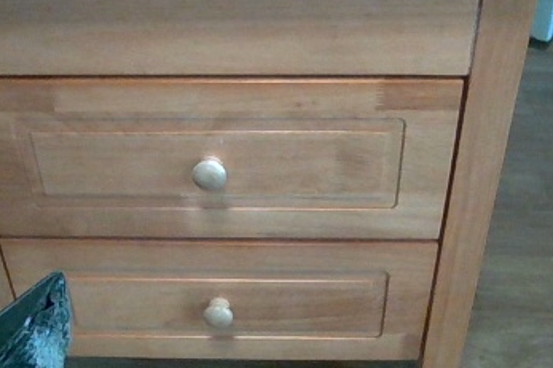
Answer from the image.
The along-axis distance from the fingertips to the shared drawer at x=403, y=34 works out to 339 millimeters.
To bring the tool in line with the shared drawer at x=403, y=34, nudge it right.
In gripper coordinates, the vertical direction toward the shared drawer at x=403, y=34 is down.
